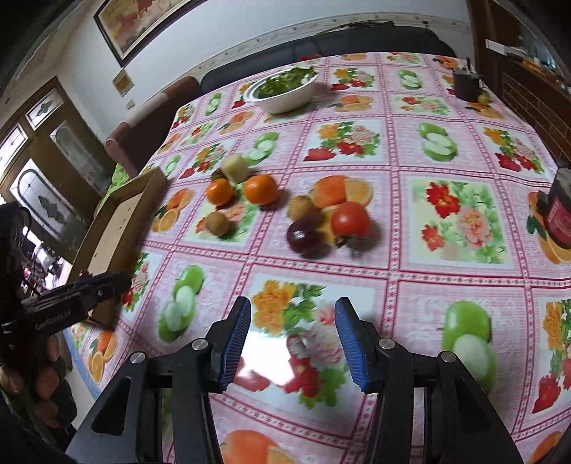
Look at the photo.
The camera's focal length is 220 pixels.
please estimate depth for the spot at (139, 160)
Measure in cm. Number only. 115.5
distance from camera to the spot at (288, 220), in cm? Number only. 21.3
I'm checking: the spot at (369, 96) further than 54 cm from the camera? No.
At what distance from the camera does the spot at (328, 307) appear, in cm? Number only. 15.2
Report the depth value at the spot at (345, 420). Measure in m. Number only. 0.102
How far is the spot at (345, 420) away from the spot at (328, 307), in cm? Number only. 8.2
